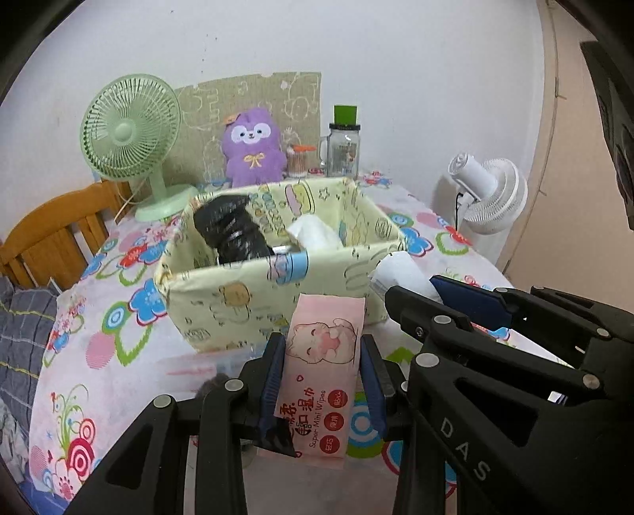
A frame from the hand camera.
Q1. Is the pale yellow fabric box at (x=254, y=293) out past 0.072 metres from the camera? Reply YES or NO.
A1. YES

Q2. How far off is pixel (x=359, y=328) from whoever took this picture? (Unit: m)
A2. 0.123 metres

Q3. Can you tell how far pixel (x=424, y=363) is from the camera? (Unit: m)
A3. 0.063 metres

